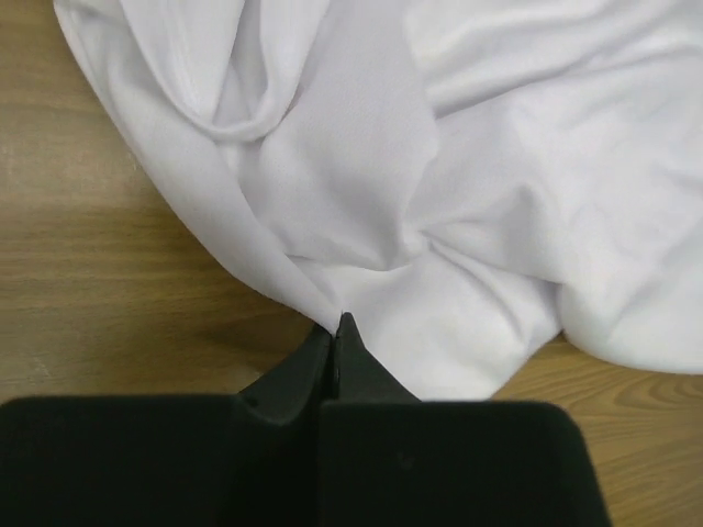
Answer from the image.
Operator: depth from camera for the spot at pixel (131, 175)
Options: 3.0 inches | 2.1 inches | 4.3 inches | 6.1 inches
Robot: 6.1 inches
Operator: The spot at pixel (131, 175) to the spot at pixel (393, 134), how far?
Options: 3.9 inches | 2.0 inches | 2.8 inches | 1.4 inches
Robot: 3.9 inches
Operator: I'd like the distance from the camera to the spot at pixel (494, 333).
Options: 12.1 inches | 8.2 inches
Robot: 8.2 inches
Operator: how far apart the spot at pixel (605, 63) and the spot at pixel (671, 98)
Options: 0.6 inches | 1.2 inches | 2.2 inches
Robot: 2.2 inches
